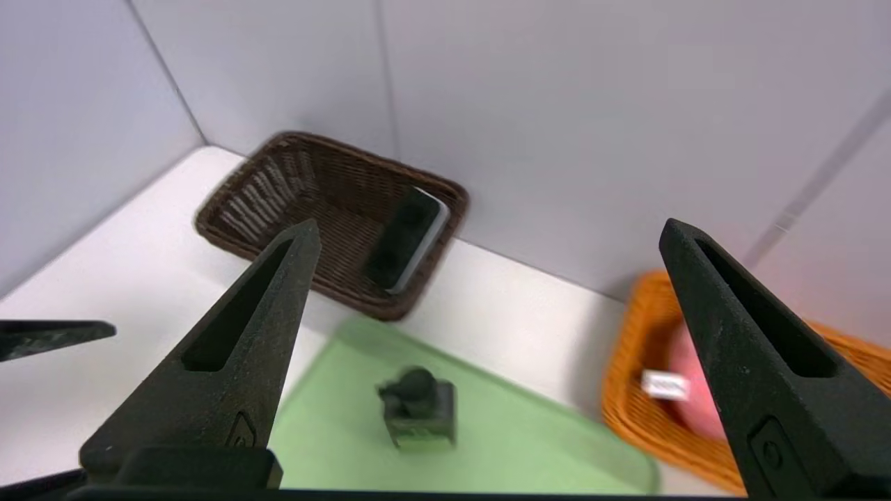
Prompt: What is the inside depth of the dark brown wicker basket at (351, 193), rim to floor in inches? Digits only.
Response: 4

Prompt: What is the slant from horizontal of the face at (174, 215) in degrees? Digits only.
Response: 0

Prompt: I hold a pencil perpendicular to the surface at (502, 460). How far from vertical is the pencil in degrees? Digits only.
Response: 1

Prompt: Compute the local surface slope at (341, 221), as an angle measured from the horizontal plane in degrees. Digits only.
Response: 1

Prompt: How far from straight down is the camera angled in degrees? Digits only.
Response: 38

